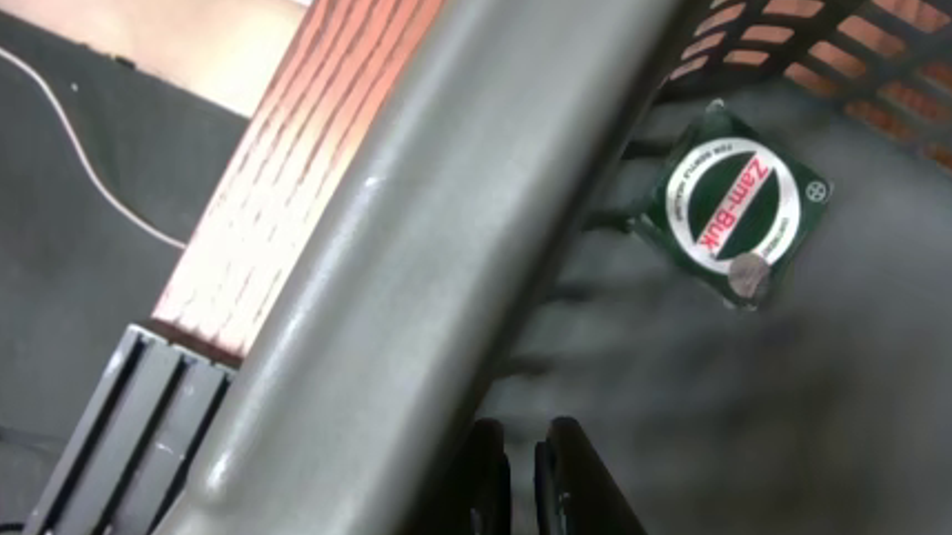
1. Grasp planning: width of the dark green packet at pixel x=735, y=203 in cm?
6.8 cm
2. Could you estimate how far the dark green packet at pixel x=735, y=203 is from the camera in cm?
30.8 cm
